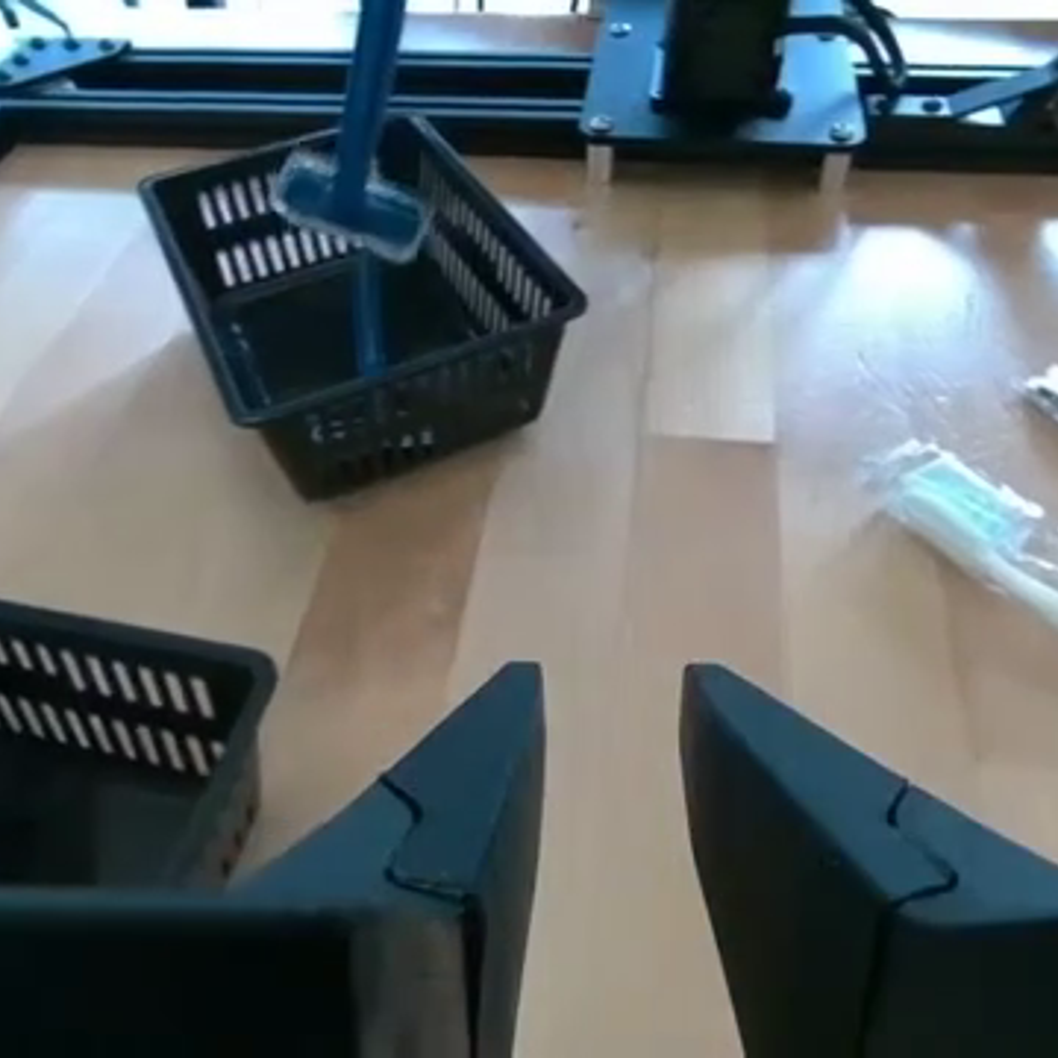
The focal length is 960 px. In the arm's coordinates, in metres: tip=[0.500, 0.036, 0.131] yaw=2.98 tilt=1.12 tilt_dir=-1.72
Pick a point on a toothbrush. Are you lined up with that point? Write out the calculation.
Toothbrush: at (944, 501)
Going straight down, the gripper lands at: (588, 1051)
Gap right in the image ≈ 0.117 m
Gap up in the image ≈ 0.152 m
Image right, in the arm's axes = (cos(yaw), sin(yaw)) = (cos(2.98), sin(2.98)) = (-0.987, 0.161)
Image up, in the arm's axes = (-sin(yaw), cos(yaw)) = (-0.161, -0.987)
Move = gap right × image right + gap up × image up = 0.117 × (-0.987, 0.161) + 0.152 × (-0.161, -0.987) = (-0.140, -0.131) m
New position = tip + move = (0.500, 0.036) + (-0.140, -0.131) = (0.360, -0.095) m
Length of the move = √((-0.140)² + (-0.131)²) = 0.192 m
Lined up (within 0.02 m)? 0.192 ≥ 0.02, so no
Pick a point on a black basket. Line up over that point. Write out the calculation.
Black basket: at (483, 304)
Going straight down, the gripper lands at: (588, 1051)
Gap right in the image ≈ -0.027 m
Gap up in the image ≈ 0.237 m
Image right, in the arm's axes = (cos(yaw), sin(yaw)) = (cos(2.98), sin(2.98)) = (-0.987, 0.161)
Image up, in the arm's axes = (-sin(yaw), cos(yaw)) = (-0.161, -0.987)
Move = gap right × image right + gap up × image up = -0.027 × (-0.987, 0.161) + 0.237 × (-0.161, -0.987) = (-0.012, -0.238) m
New position = tip + move = (0.500, 0.036) + (-0.012, -0.238) = (0.488, -0.202) m
Length of the move = √((-0.012)² + (-0.238)²) = 0.238 m
Already lined up (within 0.02 m)? 0.238 ≥ 0.02, so no
